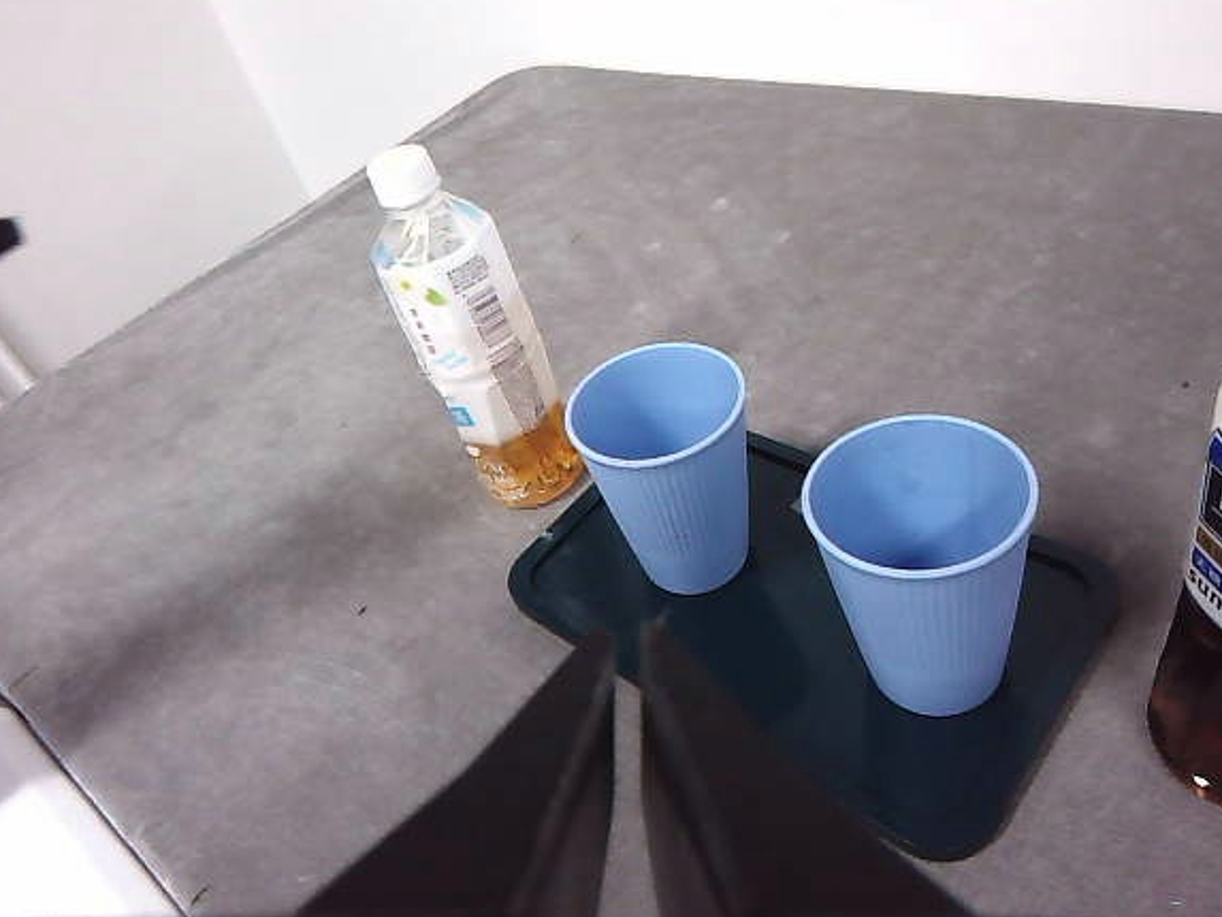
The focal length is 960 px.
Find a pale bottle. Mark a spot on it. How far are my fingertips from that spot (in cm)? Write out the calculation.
Where the fingertips would meet: pixel (630, 658), depth ≈ 12.3 cm
Pale bottle: pixel (472, 335), depth ≈ 46.8 cm
Forward = object depth - fingertip depth = 46.8 - 12.3 = 34.5 cm
Right of the fingertips ≈ -7.4 cm
Down from the fingertips ≈ -7.5 cm
Distance = √(forward² + right² + down²) = √(34.5² + (-7.4)² + (-7.5)²) = 36.1 cm
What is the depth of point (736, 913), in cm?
6.7
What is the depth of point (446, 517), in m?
0.572
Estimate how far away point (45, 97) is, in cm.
121.2
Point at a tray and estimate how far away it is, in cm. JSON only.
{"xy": [1011, 770], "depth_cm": 37.8}
